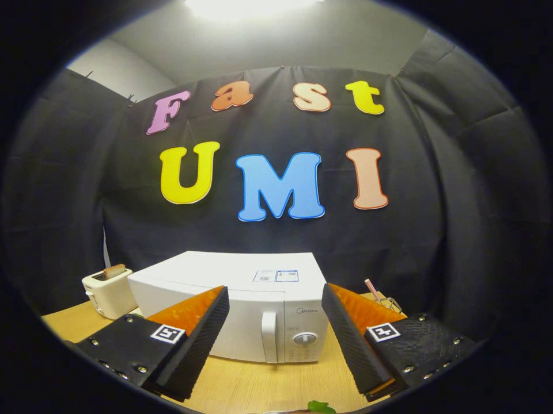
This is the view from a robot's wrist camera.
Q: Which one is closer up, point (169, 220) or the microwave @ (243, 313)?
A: The microwave @ (243, 313)
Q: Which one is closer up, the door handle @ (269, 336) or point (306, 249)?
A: The door handle @ (269, 336)
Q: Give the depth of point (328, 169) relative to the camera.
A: ~26 inches
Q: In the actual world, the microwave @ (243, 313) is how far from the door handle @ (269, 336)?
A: ~2 inches
